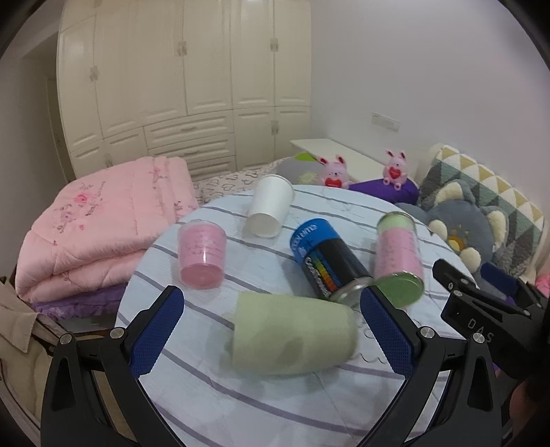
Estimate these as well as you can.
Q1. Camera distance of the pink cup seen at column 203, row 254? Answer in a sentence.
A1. From the look of it, the pink cup seen at column 203, row 254 is 23.4 cm from the camera.

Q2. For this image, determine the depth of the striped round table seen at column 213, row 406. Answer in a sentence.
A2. The estimated depth of the striped round table seen at column 213, row 406 from the camera is 13.6 cm.

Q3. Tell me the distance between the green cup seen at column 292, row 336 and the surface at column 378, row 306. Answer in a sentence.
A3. The vector from the green cup seen at column 292, row 336 to the surface at column 378, row 306 has a length of 8.1 cm.

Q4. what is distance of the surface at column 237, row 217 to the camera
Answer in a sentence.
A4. The z-distance from the camera to the surface at column 237, row 217 is 37.2 cm.

